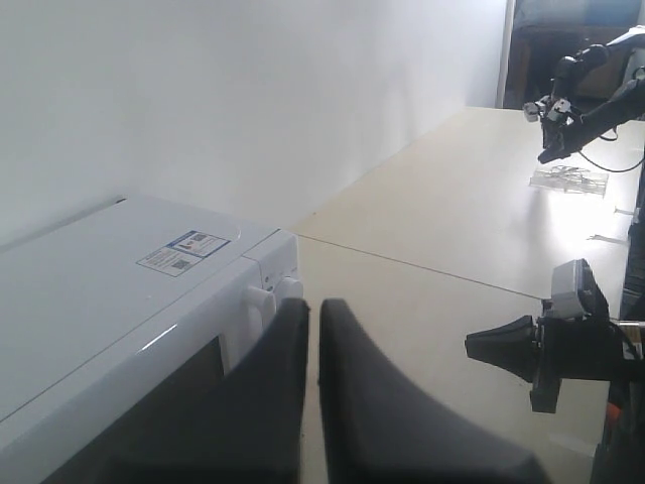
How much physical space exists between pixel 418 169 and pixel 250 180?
2.109ft

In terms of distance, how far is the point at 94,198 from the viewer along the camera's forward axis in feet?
2.293

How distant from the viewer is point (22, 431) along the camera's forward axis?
0.361 metres

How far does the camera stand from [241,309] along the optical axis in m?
0.545

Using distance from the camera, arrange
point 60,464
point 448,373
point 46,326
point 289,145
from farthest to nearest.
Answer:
point 289,145 > point 448,373 > point 46,326 > point 60,464

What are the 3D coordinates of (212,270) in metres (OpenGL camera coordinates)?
(-0.119, -0.056, -0.543)

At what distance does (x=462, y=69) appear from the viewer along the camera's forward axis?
6.146ft

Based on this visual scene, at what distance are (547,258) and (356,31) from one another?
2.211 ft

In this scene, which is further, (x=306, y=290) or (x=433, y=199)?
(x=433, y=199)

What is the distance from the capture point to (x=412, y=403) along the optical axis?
0.072m

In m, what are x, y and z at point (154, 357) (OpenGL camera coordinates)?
(-0.150, -0.124, -0.451)

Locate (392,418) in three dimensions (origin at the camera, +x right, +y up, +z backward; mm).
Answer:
(9, -26, -66)

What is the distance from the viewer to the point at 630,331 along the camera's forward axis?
0.514m

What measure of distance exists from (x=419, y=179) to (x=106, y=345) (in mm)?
1078

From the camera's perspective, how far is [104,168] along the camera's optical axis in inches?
27.63

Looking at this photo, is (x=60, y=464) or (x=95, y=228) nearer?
(x=60, y=464)

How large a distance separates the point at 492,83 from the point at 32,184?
204.8 cm

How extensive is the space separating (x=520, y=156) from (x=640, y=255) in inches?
22.34

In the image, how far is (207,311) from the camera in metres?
0.499

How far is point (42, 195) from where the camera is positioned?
2.089ft

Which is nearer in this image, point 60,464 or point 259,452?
point 259,452

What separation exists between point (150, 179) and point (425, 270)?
0.542 m

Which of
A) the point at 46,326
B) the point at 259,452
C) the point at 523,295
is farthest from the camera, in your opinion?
the point at 523,295
